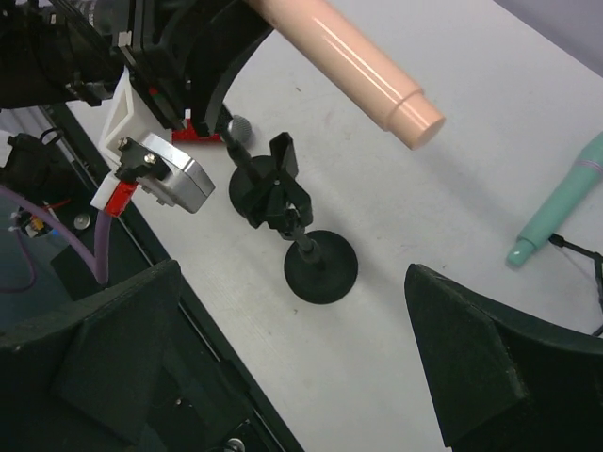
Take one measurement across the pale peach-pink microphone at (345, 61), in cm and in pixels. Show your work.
Physical span ≈ 2.9 cm
Endpoints: (330, 78), (367, 39)
Span in the image = sqrt((367 - 330)^2 + (78 - 39)^2) = 54 px
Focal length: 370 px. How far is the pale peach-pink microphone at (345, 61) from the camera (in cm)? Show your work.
Depth = focal length * physical span / span in the image = 370 * 2.9 / 54 = 19.9 cm
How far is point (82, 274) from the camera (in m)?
0.61
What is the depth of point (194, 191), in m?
0.21
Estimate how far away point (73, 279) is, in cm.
61.4
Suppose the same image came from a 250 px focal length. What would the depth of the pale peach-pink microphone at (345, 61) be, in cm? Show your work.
Depth = focal length * physical span / span in the image = 250 * 2.9 / 54 = 13.4 cm
